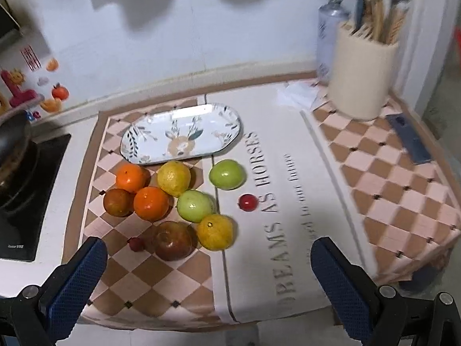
(1) Would the claim that the oval white plate at (x=200, y=130) is larger than the lemon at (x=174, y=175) be incorrect for the real objects? Return JSON.
Solution: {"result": "no"}
(2) Comparing the lemon with the oval white plate at (x=200, y=130), is it an error to call the lemon the smaller one? Return JSON.
Solution: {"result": "no"}
